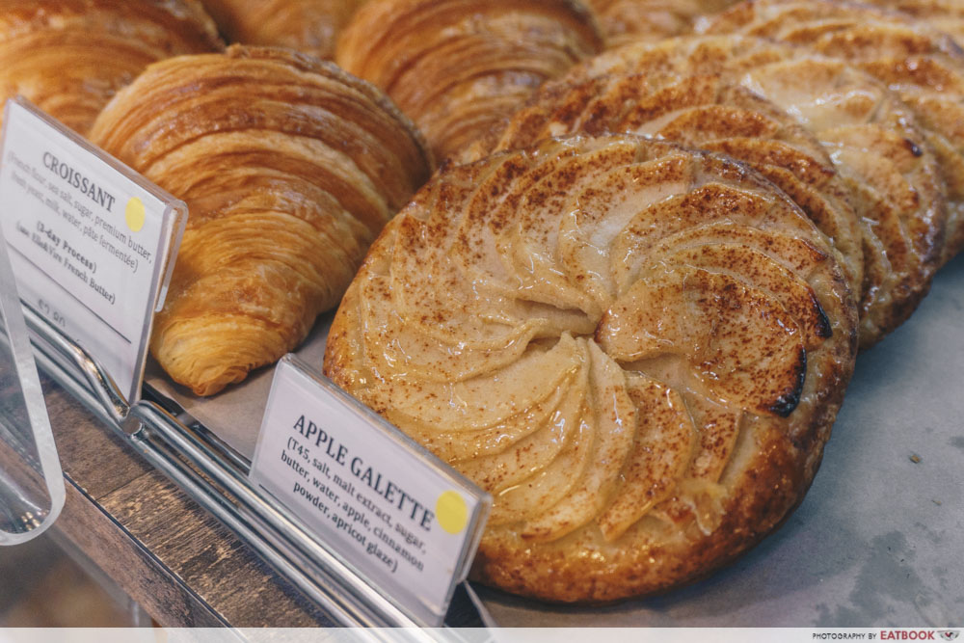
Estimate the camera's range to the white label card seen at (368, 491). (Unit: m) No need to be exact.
0.29
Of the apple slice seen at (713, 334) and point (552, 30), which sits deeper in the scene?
point (552, 30)
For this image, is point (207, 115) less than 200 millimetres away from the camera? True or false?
false
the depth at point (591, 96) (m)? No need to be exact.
0.39
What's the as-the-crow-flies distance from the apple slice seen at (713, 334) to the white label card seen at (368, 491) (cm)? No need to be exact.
9
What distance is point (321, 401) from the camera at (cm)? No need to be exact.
29
